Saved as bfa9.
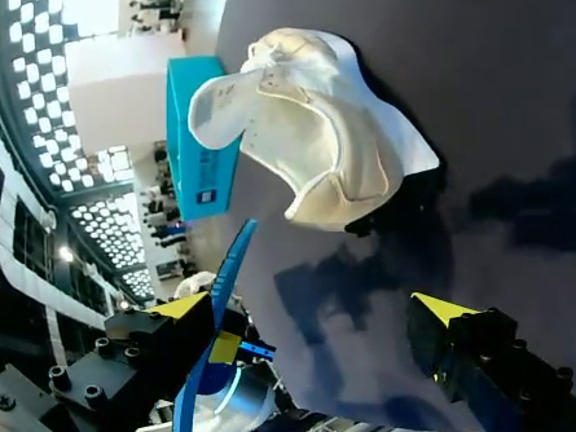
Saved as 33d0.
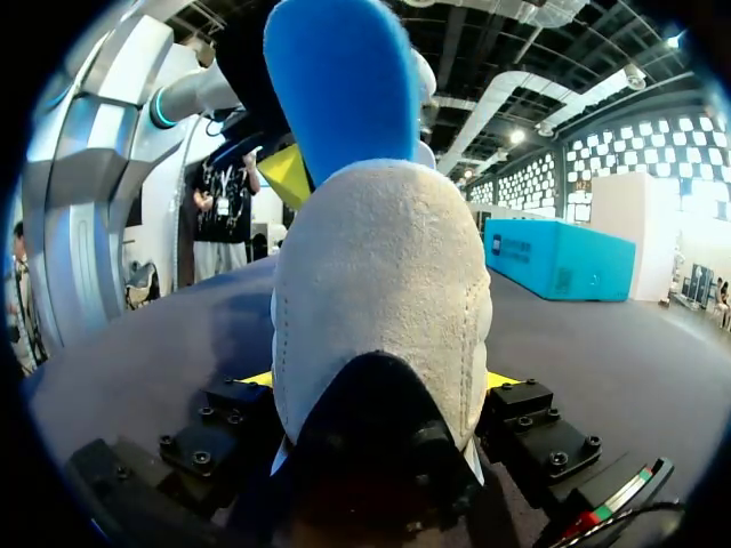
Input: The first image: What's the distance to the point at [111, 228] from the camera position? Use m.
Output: The distance between the lens and the point at [111, 228] is 6.72 m.
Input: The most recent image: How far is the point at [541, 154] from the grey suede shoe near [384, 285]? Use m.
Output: The distance of the point at [541, 154] from the grey suede shoe near [384, 285] is about 8.59 m.
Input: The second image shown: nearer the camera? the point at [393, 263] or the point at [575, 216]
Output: Looking at the point at [393, 263] and the point at [575, 216], what sits nearer the lens is the point at [393, 263].
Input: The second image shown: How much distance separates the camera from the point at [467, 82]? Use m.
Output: The camera sees the point at [467, 82] at a depth of 3.85 m.
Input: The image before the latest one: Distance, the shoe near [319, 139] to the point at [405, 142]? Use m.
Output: Between the shoe near [319, 139] and the point at [405, 142], the distance is 0.09 m.
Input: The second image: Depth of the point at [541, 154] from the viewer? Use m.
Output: The point at [541, 154] lies at roughly 5.65 m from the camera.
